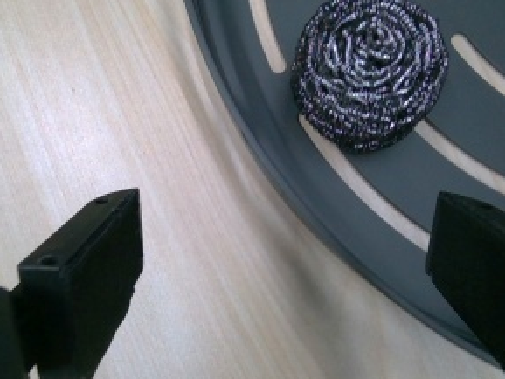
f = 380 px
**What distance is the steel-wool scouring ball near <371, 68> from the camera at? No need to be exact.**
14 centimeters, roughly.

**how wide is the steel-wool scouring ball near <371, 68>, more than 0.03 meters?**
Yes.

